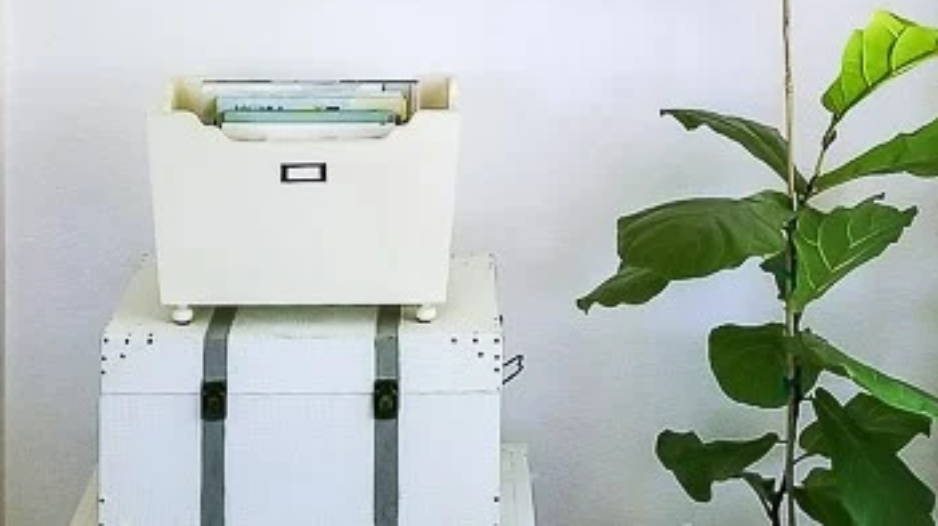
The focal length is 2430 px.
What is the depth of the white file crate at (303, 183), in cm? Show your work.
Edge pixels: (150, 197), (457, 197)
True span ~ 38.8 cm
Span in the image = 457 - 150 = 307 px
Distance = focal length * true span / span in the image = 2430 * 38.8 / 307 = 307.1 cm
